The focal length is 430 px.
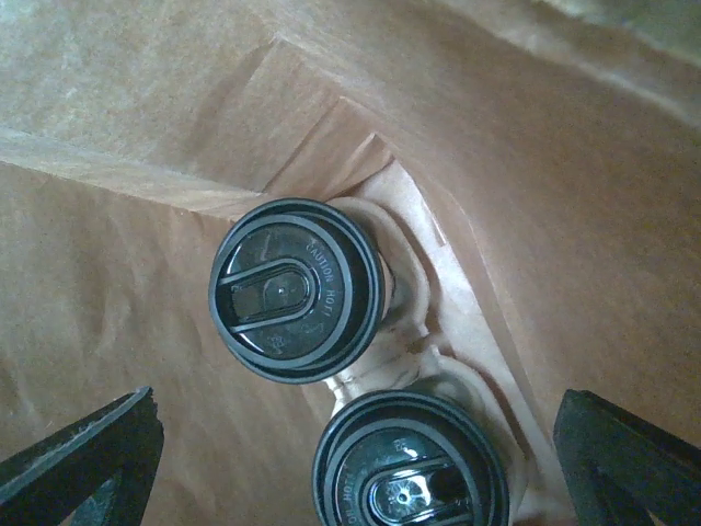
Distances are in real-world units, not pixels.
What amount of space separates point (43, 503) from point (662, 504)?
9.1 centimetres

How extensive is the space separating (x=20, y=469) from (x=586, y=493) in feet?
0.323

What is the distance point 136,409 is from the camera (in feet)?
0.280

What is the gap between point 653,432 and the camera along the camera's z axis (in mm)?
72

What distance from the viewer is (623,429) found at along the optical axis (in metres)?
0.072

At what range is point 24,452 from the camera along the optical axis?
0.068 metres

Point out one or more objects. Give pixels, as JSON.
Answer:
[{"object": "takeout coffee", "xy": [296, 290]}]

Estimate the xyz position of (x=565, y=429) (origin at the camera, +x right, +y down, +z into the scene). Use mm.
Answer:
(47, 35, 90)

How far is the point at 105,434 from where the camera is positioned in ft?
0.247

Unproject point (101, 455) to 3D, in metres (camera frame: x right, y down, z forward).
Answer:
(-0.042, 0.033, 0.074)

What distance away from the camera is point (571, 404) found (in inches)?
3.46

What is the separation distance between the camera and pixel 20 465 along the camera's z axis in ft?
0.210

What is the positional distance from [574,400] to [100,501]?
96 mm

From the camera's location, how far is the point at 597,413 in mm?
80
